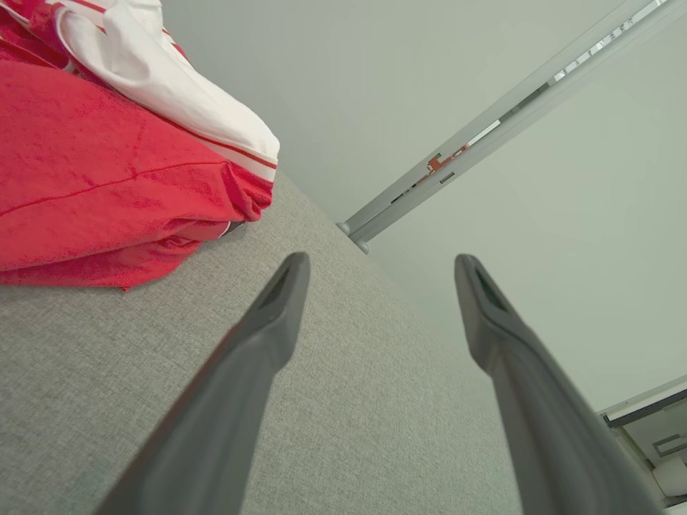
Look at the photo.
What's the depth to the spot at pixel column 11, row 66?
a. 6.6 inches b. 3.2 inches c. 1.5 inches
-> a. 6.6 inches
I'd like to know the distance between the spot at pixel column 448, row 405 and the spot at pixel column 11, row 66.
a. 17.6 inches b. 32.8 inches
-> a. 17.6 inches
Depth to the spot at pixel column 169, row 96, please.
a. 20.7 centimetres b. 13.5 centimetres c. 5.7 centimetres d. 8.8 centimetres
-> a. 20.7 centimetres
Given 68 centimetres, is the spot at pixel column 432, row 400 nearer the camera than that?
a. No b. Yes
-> b. Yes
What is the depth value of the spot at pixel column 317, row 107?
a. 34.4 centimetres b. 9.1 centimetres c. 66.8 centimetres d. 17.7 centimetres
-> c. 66.8 centimetres
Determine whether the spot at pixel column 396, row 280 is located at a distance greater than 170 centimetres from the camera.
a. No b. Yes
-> a. No
